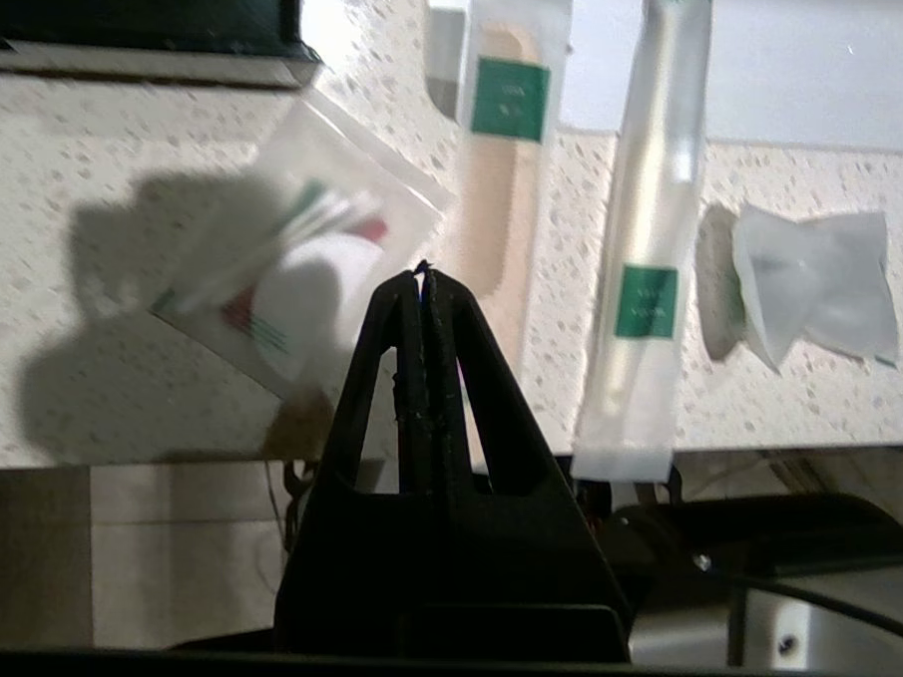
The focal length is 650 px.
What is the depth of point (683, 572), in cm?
33.2
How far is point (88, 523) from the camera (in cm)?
111.4
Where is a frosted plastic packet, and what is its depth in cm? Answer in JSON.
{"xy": [807, 264], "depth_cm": 24.2}
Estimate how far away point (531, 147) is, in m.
0.246
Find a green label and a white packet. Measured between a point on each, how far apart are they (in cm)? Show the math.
Green label: pixel (510, 97), depth: about 24.3 cm
White packet: pixel (626, 429), depth: about 26.0 cm
Offset in the image plane: about 13.7 cm
Depth offset = 26.0 - 24.3 = 1.7 cm
Total distance = sqrt(offset in the image plane^2 + depth offset^2) = sqrt(13.7^2 + 1.7^2) = 13.8 cm
